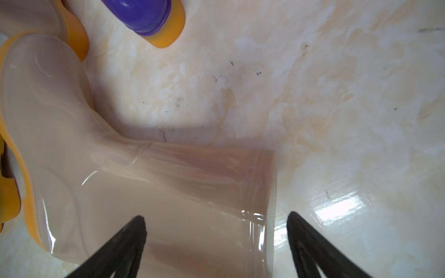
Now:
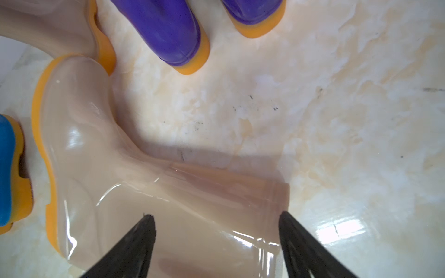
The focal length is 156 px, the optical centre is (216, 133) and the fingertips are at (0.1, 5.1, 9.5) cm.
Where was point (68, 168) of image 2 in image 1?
[40, 158]
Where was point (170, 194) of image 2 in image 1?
[151, 174]
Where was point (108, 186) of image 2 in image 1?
[86, 174]
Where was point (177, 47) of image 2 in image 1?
[144, 11]
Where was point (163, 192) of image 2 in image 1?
[143, 173]
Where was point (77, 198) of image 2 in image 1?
[55, 189]
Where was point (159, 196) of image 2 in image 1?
[140, 177]
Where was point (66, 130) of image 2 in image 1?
[33, 117]
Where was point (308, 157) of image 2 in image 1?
[295, 122]
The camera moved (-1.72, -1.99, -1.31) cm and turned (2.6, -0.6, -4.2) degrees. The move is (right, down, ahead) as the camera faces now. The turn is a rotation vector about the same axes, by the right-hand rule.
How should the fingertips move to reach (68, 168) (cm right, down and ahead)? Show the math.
Match in image 1: (40, 158)
Lens distortion: small
Without the rotation = (40, 158) rotated by (-2.6, 0.6, 4.2) degrees = (41, 152)
Shift in x = 41 − 68 = -27 px
Pixels from centre = 41 − 216 = -175 px
Depth = (focal length × move right − pixels from centre × move ahead) ÷ shift = (156 × (-1.72) − (-175) × (-1.31)) ÷ (-27) = (-268.32 − 229.25) ÷ (-27) = -497.57 ÷ (-27) = 18.4 cm
Right of the camera ≈ -17.5 cm
Down from the camera ≈ 3.8 cm
Offset = (right, down, depth) − fingertips = (-17.5, 3.8, 18.4) − (0.1, 5.1, 9.5) = (-17.6, -1.3, 8.9) cm
Between the fingers? no
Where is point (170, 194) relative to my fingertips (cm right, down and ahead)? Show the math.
Match in image 1: (151, 174)
Lens distortion: small
Without the rotation = (151, 174) rotated by (-2.6, 0.6, 4.2) degrees = (149, 177)
Shift in x = 149 − 170 = -21 px
Pixels from centre = 149 − 216 = -67 px
Depth = (focal length × move right − pixels from centre × move ahead) ÷ shift = (156 × (-1.72) − (-67) × (-1.31)) ÷ (-21) = (-268.32 − 87.77) ÷ (-21) = -356.09 ÷ (-21) = 17.0 cm
Right of the camera ≈ -5.1 cm
Down from the camera ≈ 6.2 cm
Offset = (right, down, depth) − fingertips = (-5.1, 6.2, 17.0) − (0.1, 5.1, 9.5) = (-5.2, 1.1, 7.5) cm
Between the fingers? no
